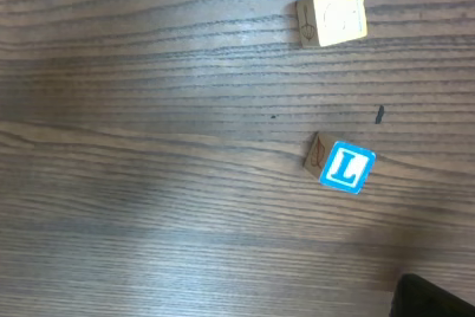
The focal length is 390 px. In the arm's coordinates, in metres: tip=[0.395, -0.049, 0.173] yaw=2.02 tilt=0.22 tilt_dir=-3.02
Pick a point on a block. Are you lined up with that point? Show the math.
Block: pixel (331, 13)
Where the gripper would land: (168, 142)
Offset right in the image ≈ 0.095 m
Offset up in the image ≈ 0.084 m
Image right, in the arm's axes = (cos(yaw), sin(yaw)) = (cos(2.02), sin(2.02)) = (-0.434, 0.901)
Image up, in the arm's axes = (-sin(yaw), cos(yaw)) = (-0.901, -0.434)
Move = offset right × image right + offset up × image up = 0.095 × (-0.434, 0.901) + 0.084 × (-0.901, -0.434) = (-0.117, 0.049) m
Target = tip + move = (0.395, -0.049) + (-0.117, 0.049) = (0.278, 0.000) m
Distance to move = √((-0.117)² + 0.049²) = 0.127 m
Lined up (within 0.02 m)? 0.127 ≥ 0.02, so no
